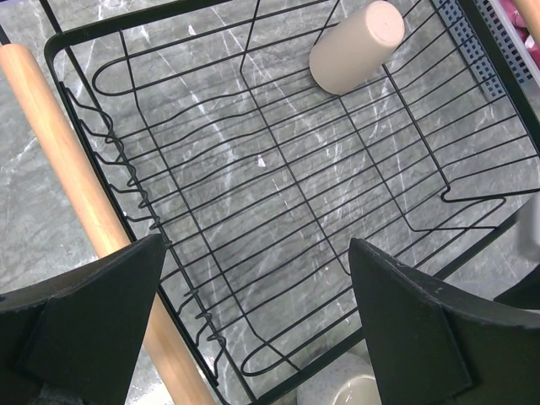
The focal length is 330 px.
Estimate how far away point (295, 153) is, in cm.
44.5
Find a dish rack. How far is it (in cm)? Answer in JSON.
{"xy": [216, 145], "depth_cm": 41.4}
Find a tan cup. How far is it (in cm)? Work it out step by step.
Position in the image: (348, 55)
Edge pixels: (339, 24), (375, 68)
Apparent span = √((375 − 339)² + (68 − 24)²) = 57 px
Physical span ≈ 6.6 cm
Distance from the camera = focal length × physical span ÷ apparent span = 330 × 6.6 ÷ 57 = 38.2 cm
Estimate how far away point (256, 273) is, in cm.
40.3
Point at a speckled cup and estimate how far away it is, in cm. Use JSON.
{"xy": [348, 383], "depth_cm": 32.4}
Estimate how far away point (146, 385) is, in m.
0.350
